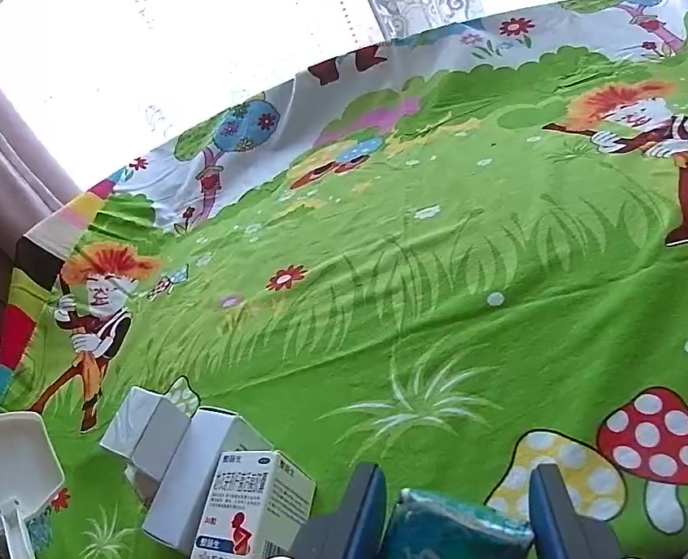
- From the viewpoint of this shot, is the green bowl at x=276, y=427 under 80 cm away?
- No green bowl in view, so I can't say.
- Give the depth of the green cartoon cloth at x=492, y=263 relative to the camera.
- 31.7 cm
